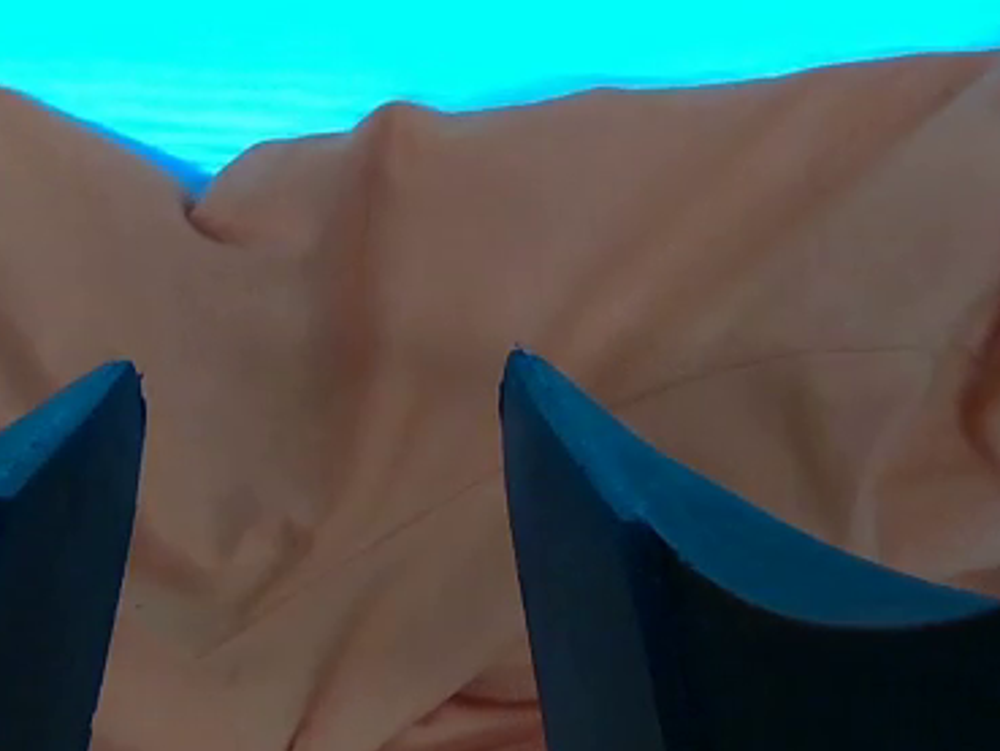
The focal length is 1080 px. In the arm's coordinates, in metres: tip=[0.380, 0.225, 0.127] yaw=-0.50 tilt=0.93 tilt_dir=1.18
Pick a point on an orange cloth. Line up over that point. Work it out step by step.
Orange cloth: pixel (903, 296)
Going straight down, the gripper lands at: (399, 353)
Offset right in the image ≈ 0.110 m
Offset up in the image ≈ 0.012 m
Image right, in the arm's axes = (cos(yaw), sin(yaw)) = (cos(-0.50), sin(-0.50)) = (0.878, -0.479)
Image up, in the arm's axes = (-sin(yaw), cos(yaw)) = (0.479, 0.878)
Move = offset right * image right + offset up * image up = 0.110 * (0.878, -0.479) + 0.012 * (0.479, 0.878) = (0.102, -0.042) m
Goal = tip + move = (0.380, 0.225) + (0.102, -0.042) = (0.482, 0.183) m
Distance to move = sqrt(0.102^2 + (-0.042)^2) = 0.110 m
Lined up before the move (within 0.02 m)? 0.110 >= 0.02, so no
